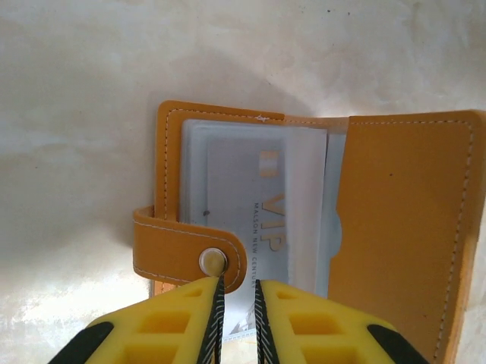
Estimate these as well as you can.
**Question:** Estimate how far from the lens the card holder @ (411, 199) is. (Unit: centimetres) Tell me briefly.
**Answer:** About 10.6 cm from the camera.

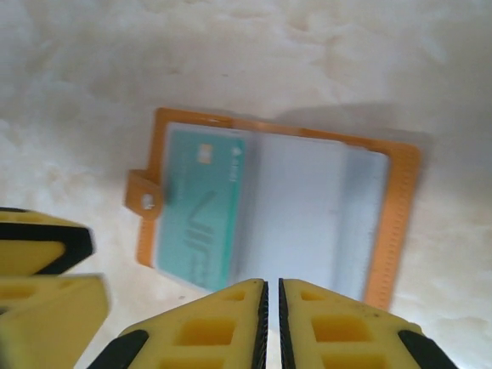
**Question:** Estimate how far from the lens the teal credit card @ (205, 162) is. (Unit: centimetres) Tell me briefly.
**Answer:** About 19.1 cm from the camera.

